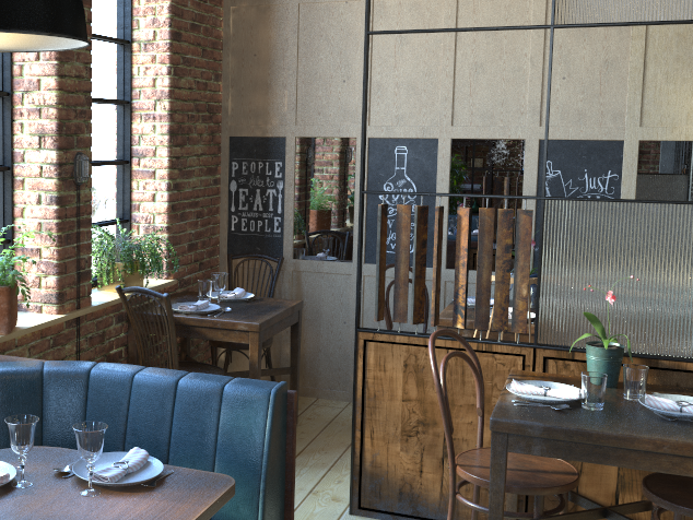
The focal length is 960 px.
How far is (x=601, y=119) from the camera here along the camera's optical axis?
5.59 metres

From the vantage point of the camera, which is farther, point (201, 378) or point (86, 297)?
point (86, 297)

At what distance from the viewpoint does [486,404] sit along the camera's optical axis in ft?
13.6

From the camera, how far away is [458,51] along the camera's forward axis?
5732 millimetres

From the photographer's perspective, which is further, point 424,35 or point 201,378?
point 424,35

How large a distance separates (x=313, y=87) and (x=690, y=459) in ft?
11.3

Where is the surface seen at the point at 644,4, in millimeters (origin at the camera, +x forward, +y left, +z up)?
(3839, -1093, 958)

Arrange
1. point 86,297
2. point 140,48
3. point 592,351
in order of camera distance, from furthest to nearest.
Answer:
point 140,48 > point 86,297 > point 592,351

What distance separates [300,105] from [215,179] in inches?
27.8

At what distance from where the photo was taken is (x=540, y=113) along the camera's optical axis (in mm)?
5662

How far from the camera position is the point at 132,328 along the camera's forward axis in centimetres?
475

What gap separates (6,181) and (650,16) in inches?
109

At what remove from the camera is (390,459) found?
4.26 m

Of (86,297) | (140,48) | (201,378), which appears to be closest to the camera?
(201,378)

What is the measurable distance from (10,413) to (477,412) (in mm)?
1809

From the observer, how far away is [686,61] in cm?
546

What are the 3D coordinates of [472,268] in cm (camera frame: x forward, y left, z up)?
(586, -72, -5)

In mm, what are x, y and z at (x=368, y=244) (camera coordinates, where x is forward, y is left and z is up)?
(5994, -128, 98)

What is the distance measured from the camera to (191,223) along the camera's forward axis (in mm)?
5757

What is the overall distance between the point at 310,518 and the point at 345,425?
141cm

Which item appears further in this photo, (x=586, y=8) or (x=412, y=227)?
(x=412, y=227)

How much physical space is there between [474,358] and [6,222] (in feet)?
7.15

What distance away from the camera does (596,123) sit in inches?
221
